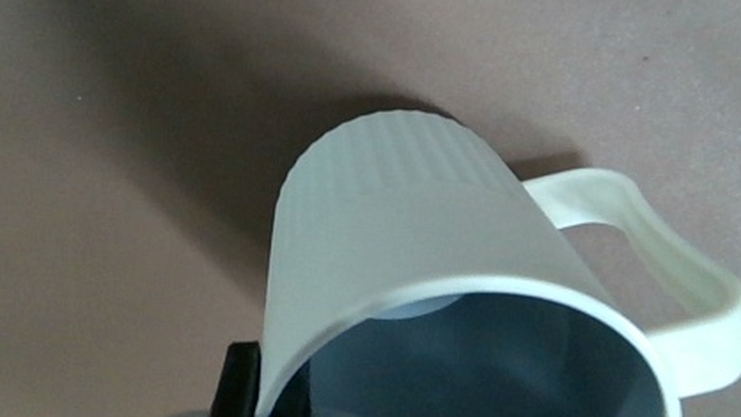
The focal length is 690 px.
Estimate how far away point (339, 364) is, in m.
0.200
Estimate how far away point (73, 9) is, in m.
0.234
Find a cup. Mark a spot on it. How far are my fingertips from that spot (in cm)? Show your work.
Where the fingertips would meet: at (269, 378), depth ~ 16.4 cm
Cup: at (387, 334), depth ~ 21.6 cm
Forward = object depth - fingertip depth = 21.6 - 16.4 = 5.2 cm
Right of the fingertips ~ 3.4 cm
Down from the fingertips ~ 0.5 cm
Straight-line distance = sqrt(forward**2 + right**2 + down**2) = sqrt(5.2**2 + 3.4**2 + 0.5**2) = 6.2 cm
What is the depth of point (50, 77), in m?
0.240
